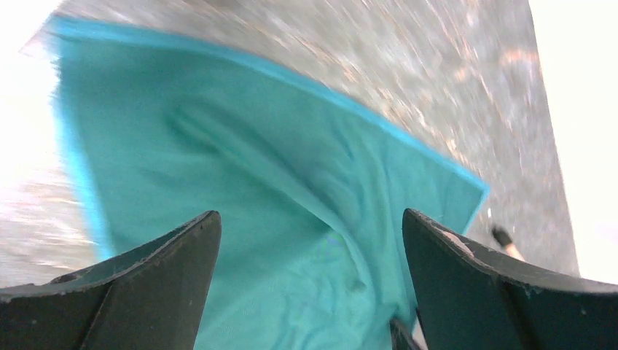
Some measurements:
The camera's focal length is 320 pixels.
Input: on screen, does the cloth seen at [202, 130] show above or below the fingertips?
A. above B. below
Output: A.
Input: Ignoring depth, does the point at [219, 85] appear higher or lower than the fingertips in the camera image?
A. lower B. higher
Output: B.
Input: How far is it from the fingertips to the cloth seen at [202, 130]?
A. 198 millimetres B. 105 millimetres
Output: B.
